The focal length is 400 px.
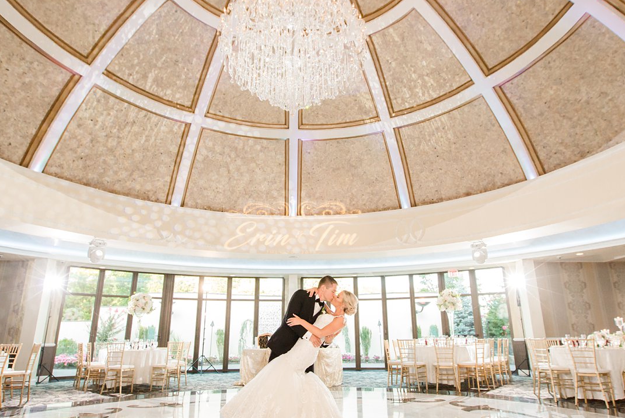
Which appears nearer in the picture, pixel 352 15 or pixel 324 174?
pixel 352 15

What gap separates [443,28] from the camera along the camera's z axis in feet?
20.9

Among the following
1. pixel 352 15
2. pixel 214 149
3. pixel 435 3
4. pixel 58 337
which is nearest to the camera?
pixel 352 15

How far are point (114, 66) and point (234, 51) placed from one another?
2.27 metres

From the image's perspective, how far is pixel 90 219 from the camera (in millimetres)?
7068

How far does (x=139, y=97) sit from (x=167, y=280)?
6604 mm

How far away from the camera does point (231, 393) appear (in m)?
7.58

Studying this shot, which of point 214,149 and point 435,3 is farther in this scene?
point 214,149

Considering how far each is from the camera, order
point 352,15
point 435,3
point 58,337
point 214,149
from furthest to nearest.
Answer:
1. point 58,337
2. point 214,149
3. point 435,3
4. point 352,15

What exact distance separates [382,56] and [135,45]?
4.10 m

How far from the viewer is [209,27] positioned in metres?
6.55

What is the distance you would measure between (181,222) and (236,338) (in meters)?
5.66

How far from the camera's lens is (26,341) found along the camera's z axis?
9.10 meters

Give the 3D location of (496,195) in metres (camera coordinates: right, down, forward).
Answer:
(3.34, -0.23, 7.46)

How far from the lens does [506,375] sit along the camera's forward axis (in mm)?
9521

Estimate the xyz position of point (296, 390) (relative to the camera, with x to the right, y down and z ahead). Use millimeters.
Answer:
(-137, 1521, 3352)

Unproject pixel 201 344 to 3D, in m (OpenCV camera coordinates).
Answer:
(-3.38, 4.10, 11.99)

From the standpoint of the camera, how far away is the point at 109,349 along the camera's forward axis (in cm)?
795

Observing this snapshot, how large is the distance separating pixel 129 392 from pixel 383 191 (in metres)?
6.46

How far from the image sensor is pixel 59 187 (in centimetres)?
670

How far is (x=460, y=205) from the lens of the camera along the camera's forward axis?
7870 millimetres

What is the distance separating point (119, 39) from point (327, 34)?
3501 mm
